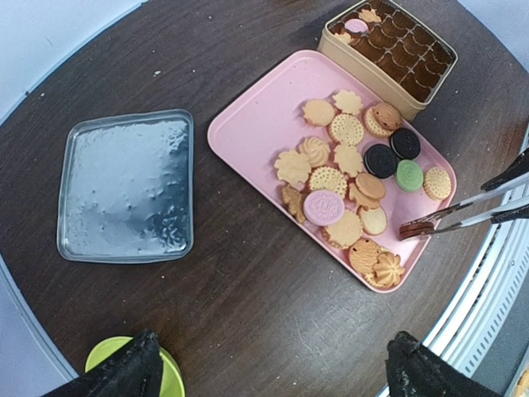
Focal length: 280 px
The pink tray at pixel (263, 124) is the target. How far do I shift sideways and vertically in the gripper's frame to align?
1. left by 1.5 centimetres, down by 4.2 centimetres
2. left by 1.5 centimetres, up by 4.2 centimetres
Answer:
2
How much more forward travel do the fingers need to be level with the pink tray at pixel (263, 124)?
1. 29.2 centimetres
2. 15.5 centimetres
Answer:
1
